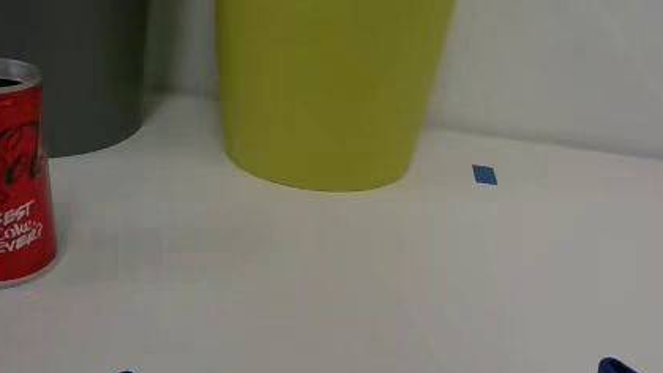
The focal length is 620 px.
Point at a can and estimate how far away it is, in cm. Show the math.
Position in the image: (19, 176)
Edge pixels: (25, 64), (25, 278)
Span in the image = 278 - 64 = 214 px
Actual span ≈ 10.7 cm
Distance = focal length * actual span / span in the image = 620 * 10.7 / 214 = 31.0 cm
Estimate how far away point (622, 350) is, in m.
0.337
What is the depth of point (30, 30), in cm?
39.7
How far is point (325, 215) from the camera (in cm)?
42.8
